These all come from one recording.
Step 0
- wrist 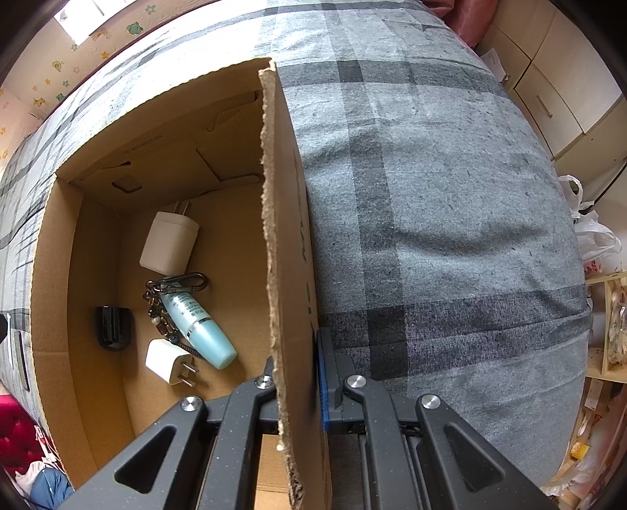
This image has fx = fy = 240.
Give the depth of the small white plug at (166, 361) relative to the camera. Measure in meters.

0.150 m

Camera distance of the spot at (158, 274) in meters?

0.192 m

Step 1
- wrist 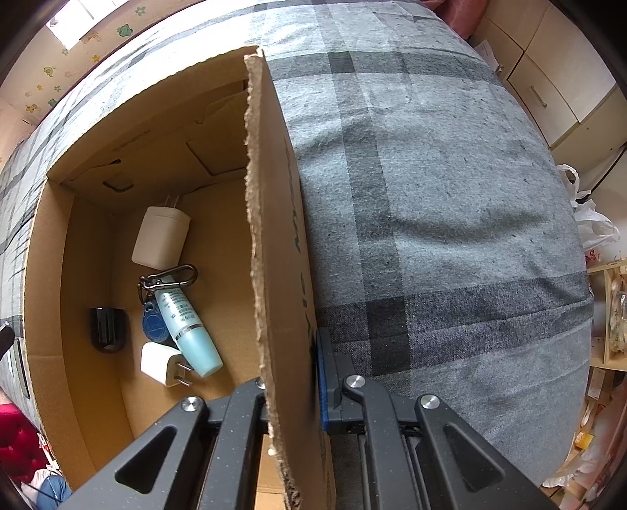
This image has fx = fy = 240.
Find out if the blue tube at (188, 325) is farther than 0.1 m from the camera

Yes

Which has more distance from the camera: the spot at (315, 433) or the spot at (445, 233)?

The spot at (445, 233)

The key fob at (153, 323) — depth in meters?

0.160 m

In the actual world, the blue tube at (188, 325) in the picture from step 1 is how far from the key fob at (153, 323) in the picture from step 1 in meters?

0.043 m

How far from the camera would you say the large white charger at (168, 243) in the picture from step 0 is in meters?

0.168 m

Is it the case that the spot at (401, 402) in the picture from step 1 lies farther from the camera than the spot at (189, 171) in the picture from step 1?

No

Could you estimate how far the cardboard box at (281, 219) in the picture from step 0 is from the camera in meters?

0.075 m

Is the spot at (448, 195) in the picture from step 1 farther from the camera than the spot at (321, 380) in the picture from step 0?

Yes

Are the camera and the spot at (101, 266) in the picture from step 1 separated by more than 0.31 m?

No

